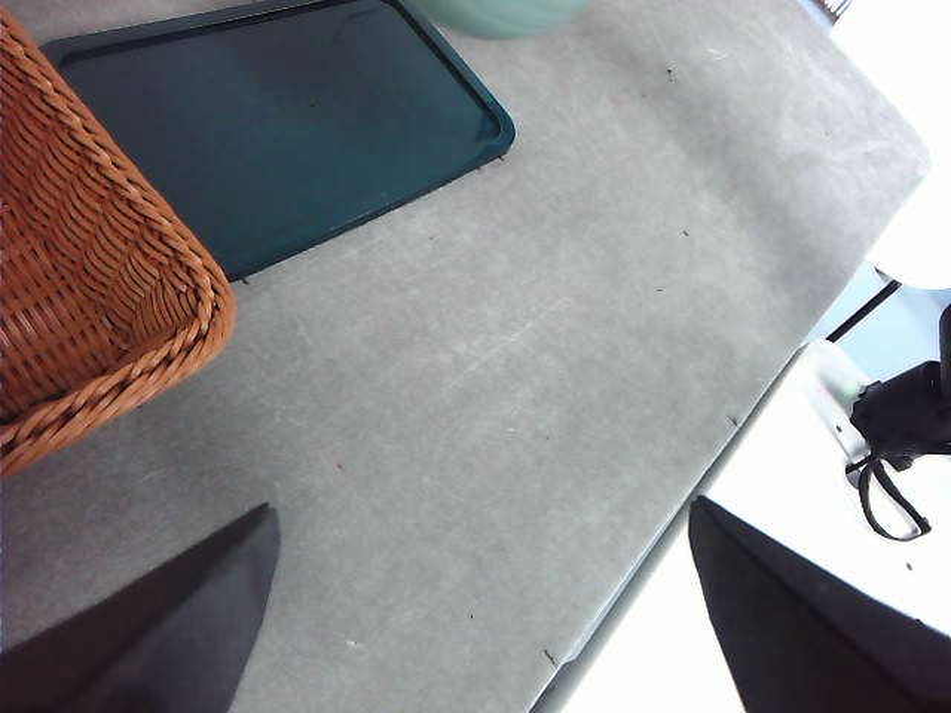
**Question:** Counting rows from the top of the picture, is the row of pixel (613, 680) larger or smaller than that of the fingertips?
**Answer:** larger

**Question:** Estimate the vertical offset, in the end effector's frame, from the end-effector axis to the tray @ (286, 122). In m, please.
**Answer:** 0.061 meters up

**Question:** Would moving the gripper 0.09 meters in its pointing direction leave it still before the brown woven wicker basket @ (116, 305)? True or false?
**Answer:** true

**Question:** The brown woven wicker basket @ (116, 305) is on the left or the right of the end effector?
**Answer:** left

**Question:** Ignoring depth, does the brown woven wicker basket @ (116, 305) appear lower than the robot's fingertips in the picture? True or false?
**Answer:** false

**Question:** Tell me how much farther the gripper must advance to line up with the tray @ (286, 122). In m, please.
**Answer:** approx. 0.330 meters

